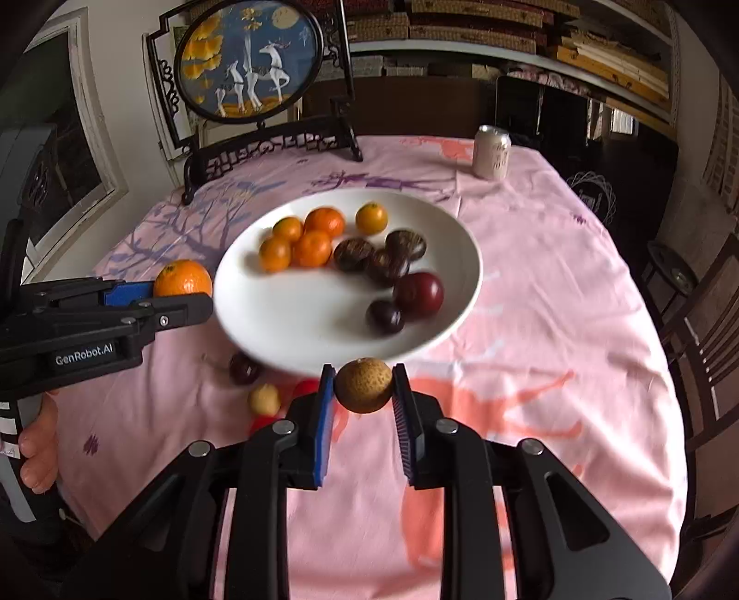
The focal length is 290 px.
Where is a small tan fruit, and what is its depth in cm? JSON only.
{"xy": [363, 386], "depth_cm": 10.7}
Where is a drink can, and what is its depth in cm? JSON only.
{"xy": [491, 151], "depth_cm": 38.8}
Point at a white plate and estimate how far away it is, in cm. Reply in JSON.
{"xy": [293, 319], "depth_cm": 24.5}
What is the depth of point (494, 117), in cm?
87.4
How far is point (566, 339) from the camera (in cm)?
20.4
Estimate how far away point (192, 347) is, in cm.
23.6
